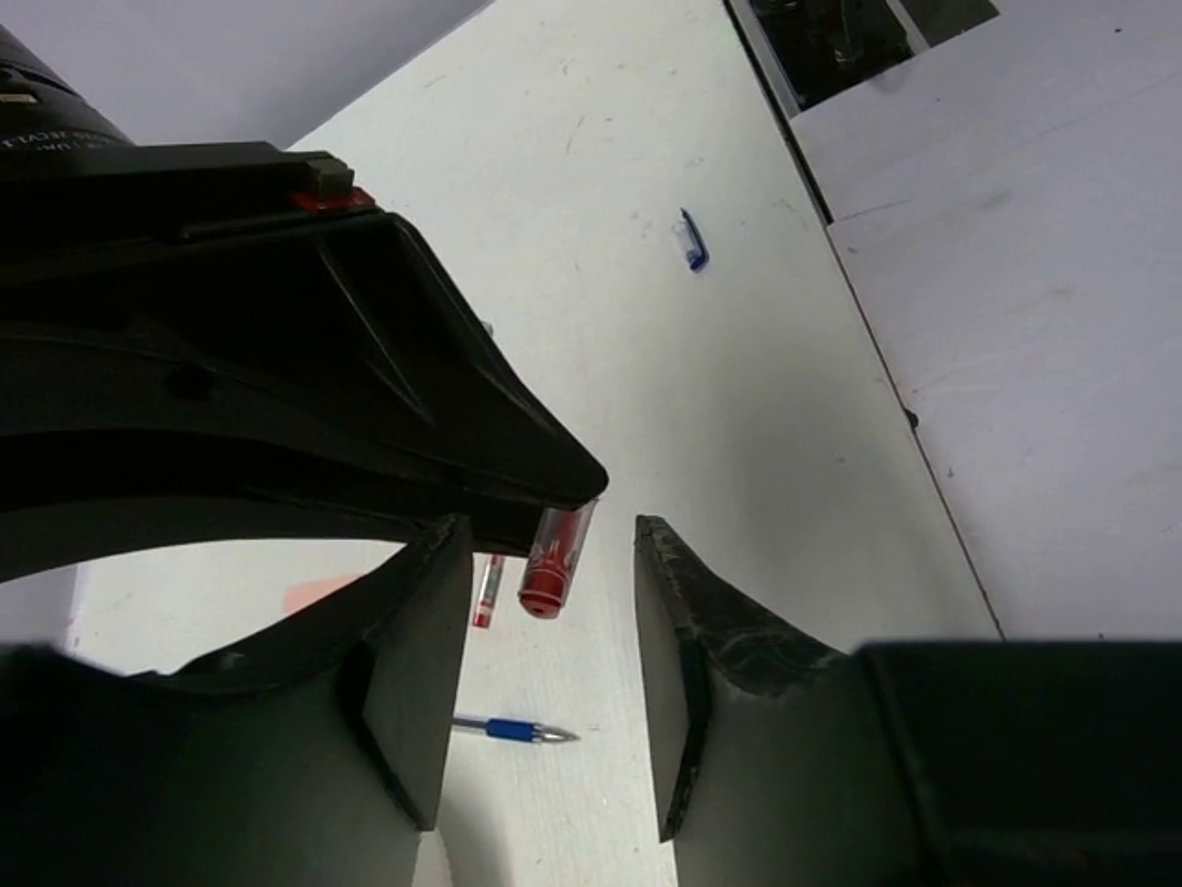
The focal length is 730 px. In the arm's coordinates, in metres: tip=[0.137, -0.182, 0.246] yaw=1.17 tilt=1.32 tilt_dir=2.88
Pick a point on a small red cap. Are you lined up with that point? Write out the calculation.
Small red cap: at (556, 557)
Spot straight below the gripper: (551, 531)
Offset right in the image ≈ 0.004 m
Offset up in the image ≈ -0.007 m
Image right, in the arm's axes = (cos(yaw), sin(yaw)) = (cos(1.17), sin(1.17)) = (0.390, 0.921)
Image up, in the arm's axes = (-sin(yaw), cos(yaw)) = (-0.921, 0.390)
Move = offset right × image right + offset up × image up = 0.004 × (0.390, 0.921) + (-0.007) × (-0.921, 0.390) = (0.008, 0.001) m
Goal = tip + move = (0.137, -0.182) + (0.008, 0.001) = (0.145, -0.181) m
Length of the move = √(0.008² + 0.001²) = 0.008 m
Lined up (within 0.02 m)? 0.008 < 0.02, so yes
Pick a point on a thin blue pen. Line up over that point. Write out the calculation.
Thin blue pen: at (519, 730)
Spot straight below the gripper: (551, 531)
Offset right in the image ≈ -0.161 m
Offset up in the image ≈ -0.030 m
Image right, in the arm's axes = (cos(yaw), sin(yaw)) = (cos(1.17), sin(1.17)) = (0.390, 0.921)
Image up, in the arm's axes = (-sin(yaw), cos(yaw)) = (-0.921, 0.390)
Move = offset right × image right + offset up × image up = -0.161 × (0.390, 0.921) + (-0.030) × (-0.921, 0.390) = (-0.035, -0.160) m
Goal = tip + move = (0.137, -0.182) + (-0.035, -0.160) = (0.102, -0.342) m
Length of the move = √((-0.035)² + (-0.160)²) = 0.164 m
Already lined up (within 0.02 m)? 0.164 ≥ 0.02, so no
